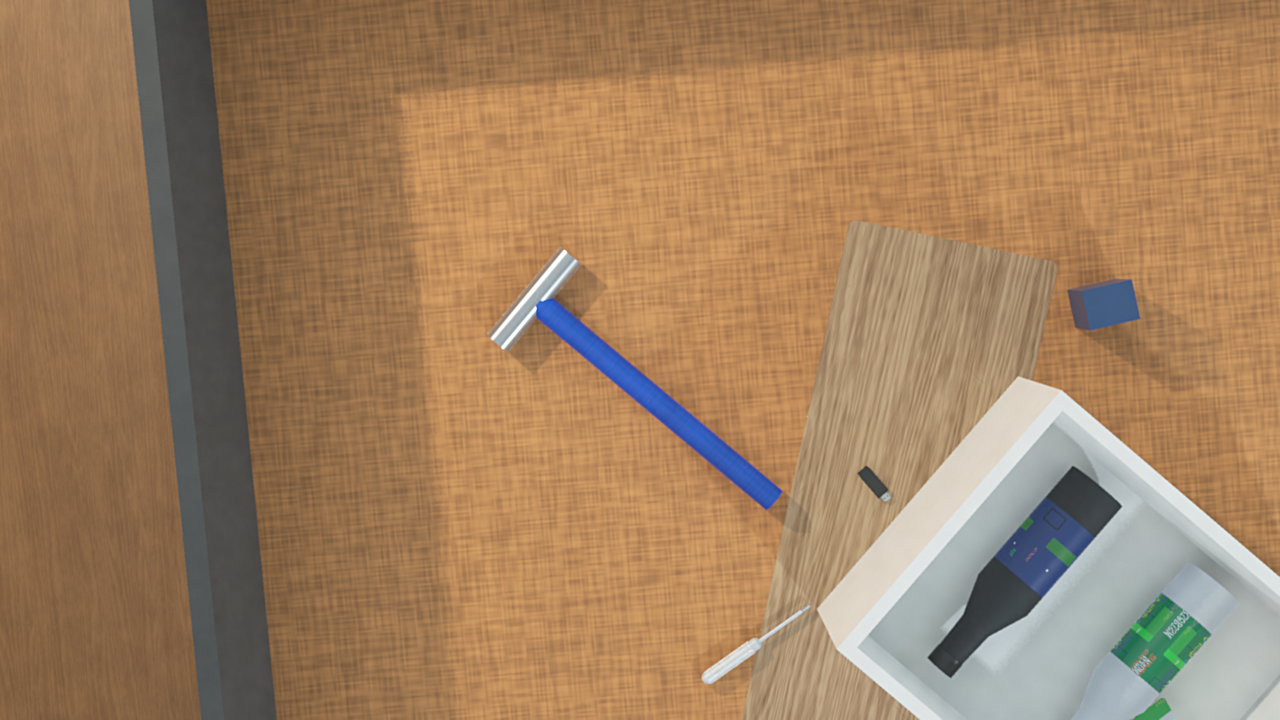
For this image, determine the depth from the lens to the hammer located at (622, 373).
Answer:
It's roughly 1.62 m from the lens.
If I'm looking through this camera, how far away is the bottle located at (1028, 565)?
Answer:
1.59 m or so.
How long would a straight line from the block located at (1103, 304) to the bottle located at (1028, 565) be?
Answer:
It's about 0.26 m.
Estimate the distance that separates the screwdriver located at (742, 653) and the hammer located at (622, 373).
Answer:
They're about 0.30 m apart.
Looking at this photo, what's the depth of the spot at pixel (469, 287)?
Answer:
I'd say 1.64 m.
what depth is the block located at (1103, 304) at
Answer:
Maybe 1.58 m.
